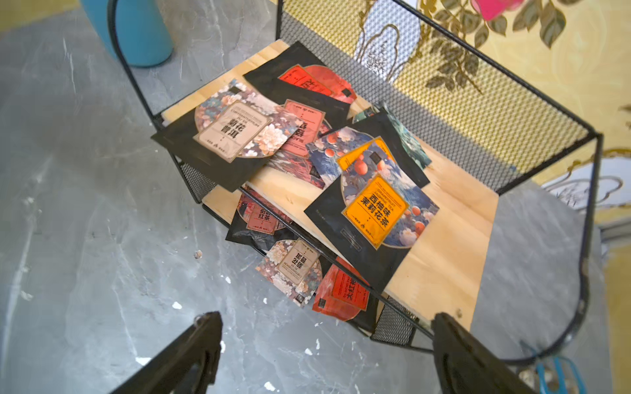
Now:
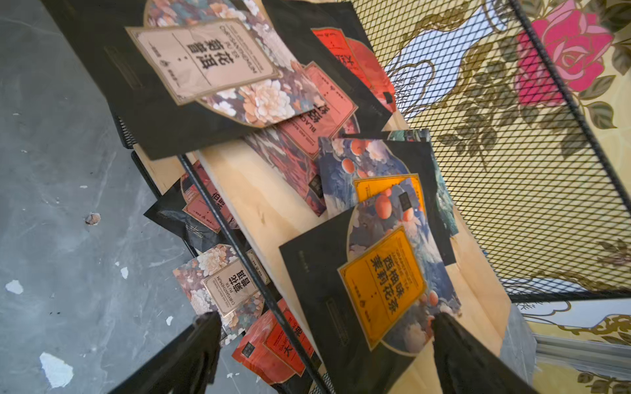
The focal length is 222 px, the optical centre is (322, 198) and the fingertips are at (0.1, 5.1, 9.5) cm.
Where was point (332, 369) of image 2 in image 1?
[356, 264]
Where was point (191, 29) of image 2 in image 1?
[219, 120]
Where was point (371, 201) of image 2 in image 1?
[351, 167]
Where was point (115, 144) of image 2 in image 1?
[191, 204]
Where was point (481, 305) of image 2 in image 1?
[466, 205]
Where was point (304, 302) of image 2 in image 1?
[327, 235]
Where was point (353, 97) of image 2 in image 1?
[320, 107]
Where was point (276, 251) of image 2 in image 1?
[303, 213]
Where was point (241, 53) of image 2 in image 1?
[247, 119]
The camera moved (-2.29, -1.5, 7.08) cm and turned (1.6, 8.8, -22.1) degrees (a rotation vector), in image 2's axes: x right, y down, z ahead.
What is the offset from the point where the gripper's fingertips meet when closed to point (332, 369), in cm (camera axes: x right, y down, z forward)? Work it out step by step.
In image 1: (356, 264)
Lens distortion: small
Corrected for the turn = (356, 264) rotated by (-1.6, -8.8, 22.1) degrees = (294, 272)
Parallax in y = 272 - 369 = -97 px
Pixels from centre = 272 - 198 = 74 px
Depth = (focal length * move down - pixels from centre * move ahead) / parallax = (222 * (-1.5) - 74 * 7.08) / (-97) = (-333 - 523.92) / (-97) = -856.92 / (-97) = 8.8 cm
Right of the camera ~ 0.4 cm
Down from the camera ~ 6.4 cm
Offset = (right, down, depth) - fingertips = (0.4, 6.4, 8.8) - (0.1, 5.1, 9.5) = (0.3, 1.3, -0.7) cm
If I closed now, would that point be between the fingertips? yes
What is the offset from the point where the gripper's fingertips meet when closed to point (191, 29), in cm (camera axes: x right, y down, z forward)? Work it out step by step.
In image 1: (219, 120)
Lens distortion: small
Corrected for the turn = (219, 120) rotated by (-1.6, -8.8, 22.1) degrees = (216, 79)
Parallax in y = 79 - 29 = 50 px
Pixels from centre = 79 - 198 = -119 px
Depth = (focal length * move down - pixels from centre * move ahead) / parallax = (222 * (-1.5) - (-119) * 7.08) / 50 = (-333 - (-842.52)) / 50 = 509.52 / 50 = 10.2 cm
Right of the camera ~ -6.0 cm
Down from the camera ~ -7.3 cm
Offset = (right, down, depth) - fingertips = (-6.0, -7.3, 10.2) - (0.1, 5.1, 9.5) = (-6.1, -12.4, 0.7) cm
If I closed now, would that point be between the fingertips? no
